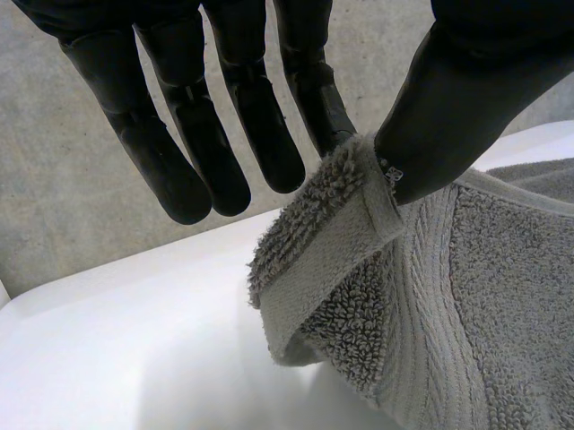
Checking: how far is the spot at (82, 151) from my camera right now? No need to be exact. About 576 mm.
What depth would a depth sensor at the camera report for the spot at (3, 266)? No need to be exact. It's 570 mm away.
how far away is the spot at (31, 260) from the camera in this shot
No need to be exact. It's roughly 582 mm from the lens.
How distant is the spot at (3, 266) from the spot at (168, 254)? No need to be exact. Somewhere around 272 mm.
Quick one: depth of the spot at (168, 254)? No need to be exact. Its depth is about 571 mm.
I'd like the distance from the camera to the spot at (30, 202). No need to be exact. Close to 566 mm.
